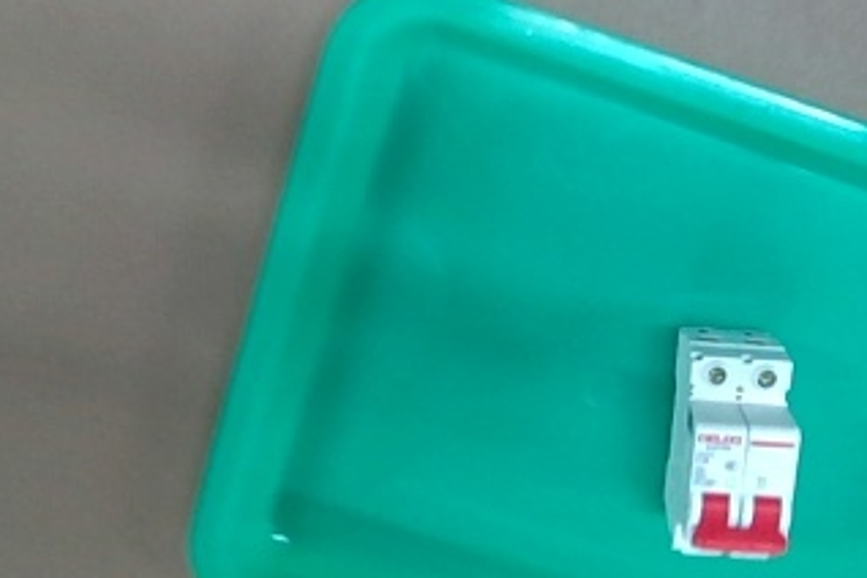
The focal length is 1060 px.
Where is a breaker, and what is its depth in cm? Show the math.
Position in the image: (732, 443)
Edges: (724, 555), (745, 333)
Span in pixels = sqrt((745 - 724)**2 + (555 - 333)**2) = 223 px
Physical span ~ 8.1 cm
Depth = focal length * physical span / span in pixels = 1060 * 8.1 / 223 = 38.5 cm
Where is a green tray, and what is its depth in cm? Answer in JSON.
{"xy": [478, 36], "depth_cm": 37.3}
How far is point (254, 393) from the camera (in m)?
0.399
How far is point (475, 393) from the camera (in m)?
0.420
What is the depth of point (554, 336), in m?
0.413
